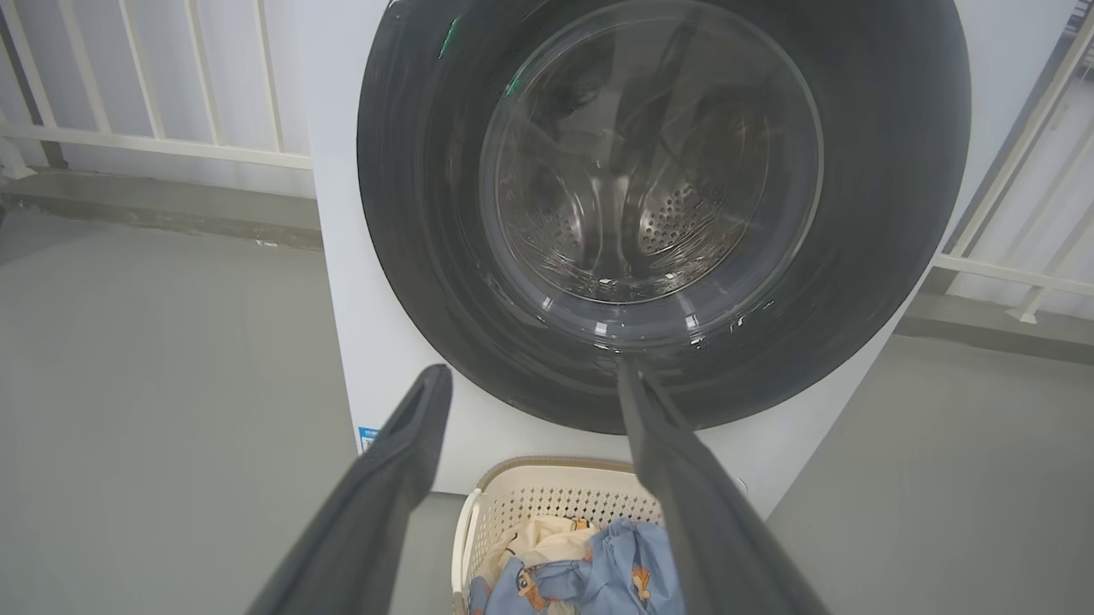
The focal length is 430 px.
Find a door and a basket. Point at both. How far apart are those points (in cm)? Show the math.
Door: pixel (871, 170), depth: about 32.0 cm
Basket: pixel (547, 496), depth: about 53.3 cm
Gap in the image plane: about 42.9 cm
Depth gap = 53.3 - 32.0 = 21.3 cm
Straight-line distance = sqrt(gap in the image plane^2 + depth gap^2) = sqrt(42.9^2 + 21.3^2) = 47.9 cm
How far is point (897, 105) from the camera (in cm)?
29.1
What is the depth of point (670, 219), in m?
0.418
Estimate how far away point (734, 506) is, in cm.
6.6
